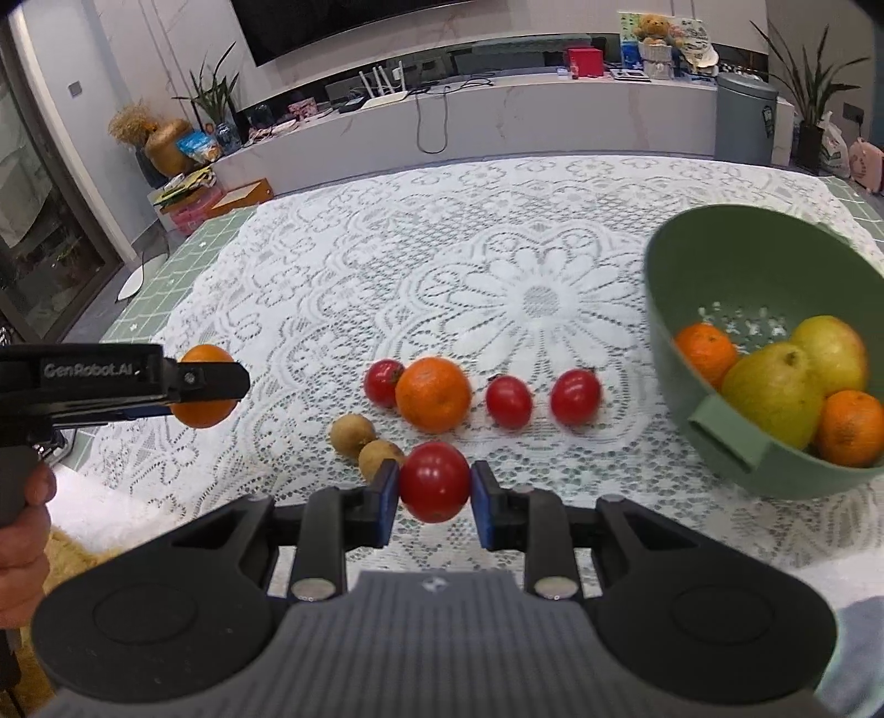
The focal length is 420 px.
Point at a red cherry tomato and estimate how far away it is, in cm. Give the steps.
Position in the image: (434, 474)
Edge pixels: (434, 441), (434, 522)
Apparent size = 522 - 441 = 81 px
Physical size ~ 2.9 cm
Distance from the camera = focal length * physical size / apparent size = 420 * 2.9 / 81 = 15.0 cm
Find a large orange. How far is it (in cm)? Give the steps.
Position in the image: (434, 395)
Edge pixels: (402, 375), (466, 413)
Apparent size = sqrt((466 - 402)**2 + (413 - 375)**2) = 74 px
Physical size ~ 4.3 cm
Distance from the camera = focal length * physical size / apparent size = 420 * 4.3 / 74 = 24.4 cm
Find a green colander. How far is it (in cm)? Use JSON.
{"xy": [747, 270], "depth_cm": 23.1}
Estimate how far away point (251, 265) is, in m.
0.484
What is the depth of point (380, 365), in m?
0.264
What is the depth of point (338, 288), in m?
0.388
